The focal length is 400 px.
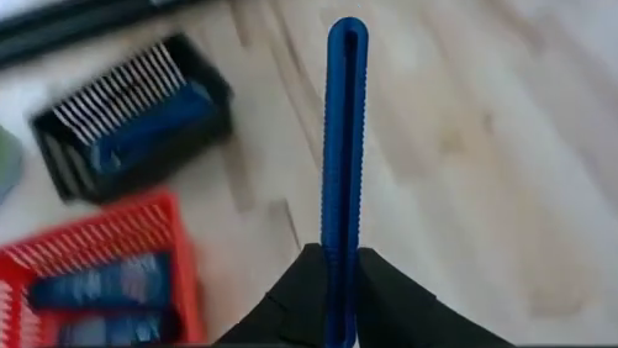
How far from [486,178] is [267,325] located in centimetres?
28.7

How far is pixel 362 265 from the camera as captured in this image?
0.298 ft

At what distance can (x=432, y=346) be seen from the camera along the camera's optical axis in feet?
0.188

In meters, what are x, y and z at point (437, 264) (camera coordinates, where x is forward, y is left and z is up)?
(0.282, -0.091, -0.065)

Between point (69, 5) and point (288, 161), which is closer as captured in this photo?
point (288, 161)

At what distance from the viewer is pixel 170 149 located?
12.86 inches

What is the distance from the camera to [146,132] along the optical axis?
1.163 ft

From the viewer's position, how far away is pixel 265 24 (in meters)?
0.433

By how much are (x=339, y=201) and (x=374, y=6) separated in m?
0.370

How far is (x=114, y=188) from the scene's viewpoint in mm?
315

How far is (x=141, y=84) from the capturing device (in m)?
0.380

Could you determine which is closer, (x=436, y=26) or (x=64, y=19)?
(x=436, y=26)

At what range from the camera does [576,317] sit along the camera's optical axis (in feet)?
0.830

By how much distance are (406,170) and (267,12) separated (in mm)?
243

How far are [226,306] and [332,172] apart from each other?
218mm

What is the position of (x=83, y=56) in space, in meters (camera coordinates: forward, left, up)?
(0.452, 0.256, 0.133)

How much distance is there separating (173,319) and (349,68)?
235 millimetres

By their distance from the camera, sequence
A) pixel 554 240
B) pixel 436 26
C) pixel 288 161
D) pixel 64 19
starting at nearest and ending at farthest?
pixel 554 240 < pixel 288 161 < pixel 436 26 < pixel 64 19

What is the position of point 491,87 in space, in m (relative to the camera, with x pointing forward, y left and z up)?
(0.352, -0.158, 0.075)

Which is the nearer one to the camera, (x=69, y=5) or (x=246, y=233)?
(x=246, y=233)

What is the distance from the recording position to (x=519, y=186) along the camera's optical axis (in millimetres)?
303

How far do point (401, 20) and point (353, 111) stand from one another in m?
0.343

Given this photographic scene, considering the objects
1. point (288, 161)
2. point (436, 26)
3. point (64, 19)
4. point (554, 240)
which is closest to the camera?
point (554, 240)
